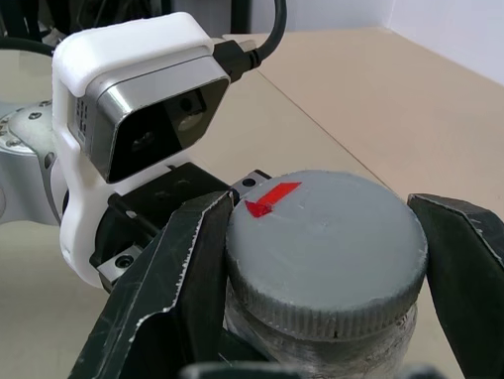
To grasp the grey lid, the gripper must open about 4.4 centimeters.
The depth of the grey lid is 8.8 centimeters.
